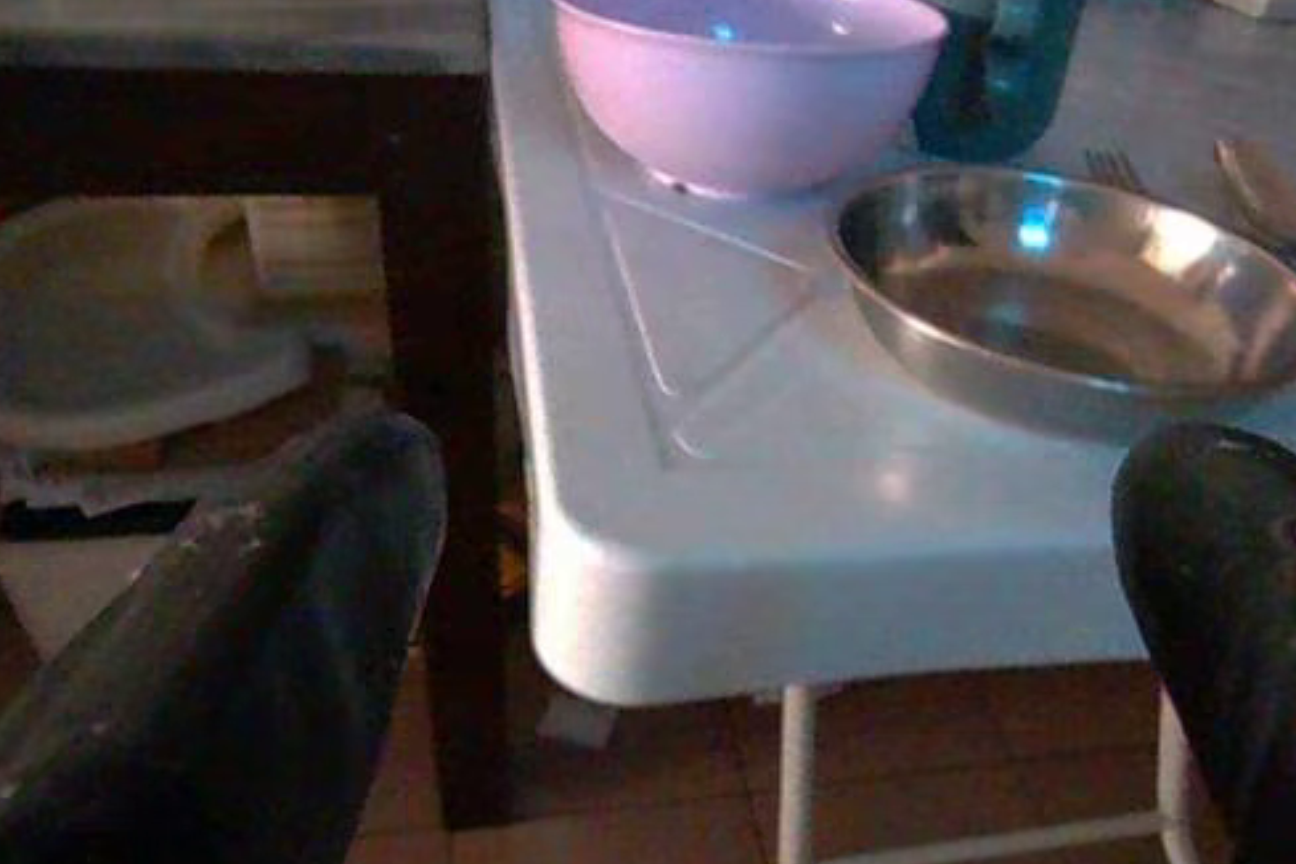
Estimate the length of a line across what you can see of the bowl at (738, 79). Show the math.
Physical span ~ 12.6 cm
Edges: (568, 79), (926, 79)
Apparent span = 926 - 568 = 358 px
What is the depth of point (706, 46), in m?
0.332
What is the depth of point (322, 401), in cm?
99.2
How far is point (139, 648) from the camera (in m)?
0.062
